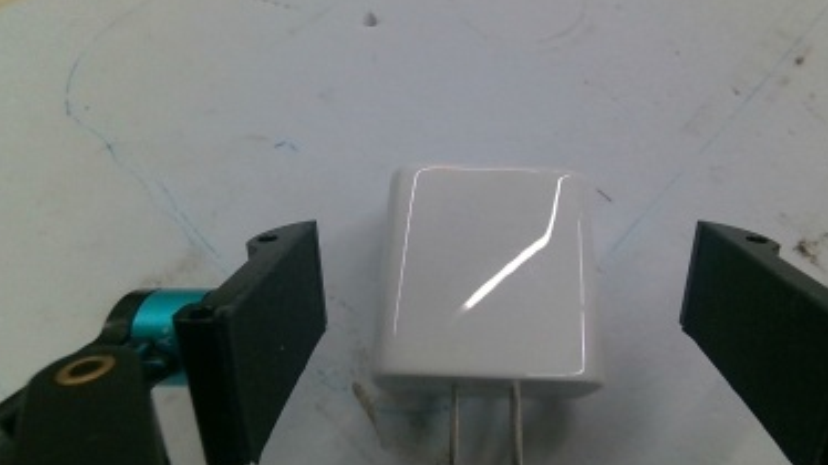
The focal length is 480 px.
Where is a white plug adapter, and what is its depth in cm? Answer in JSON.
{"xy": [488, 326], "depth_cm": 9.9}
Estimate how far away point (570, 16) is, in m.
0.171
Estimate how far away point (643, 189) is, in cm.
14.0
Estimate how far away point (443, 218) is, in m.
0.109
